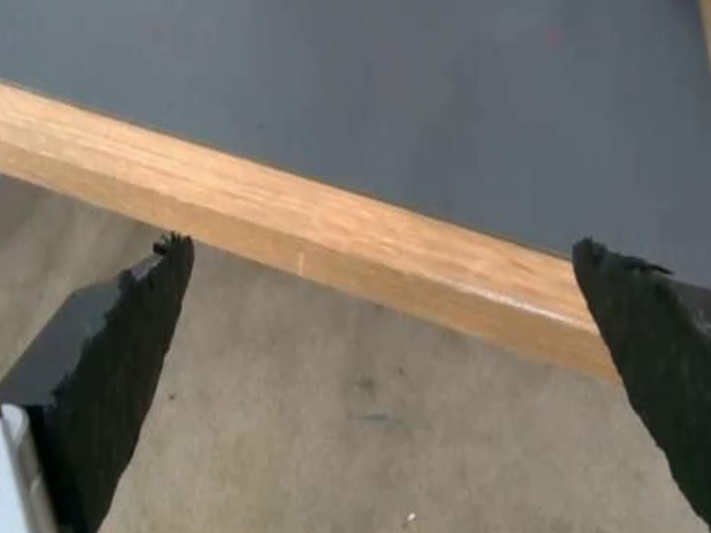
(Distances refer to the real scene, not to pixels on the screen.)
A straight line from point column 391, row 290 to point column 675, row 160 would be 16.6 cm long.
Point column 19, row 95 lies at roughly 28.9 cm from the camera.
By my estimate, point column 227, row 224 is 25.1 cm from the camera.
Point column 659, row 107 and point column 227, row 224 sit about 25.5 cm from each other.
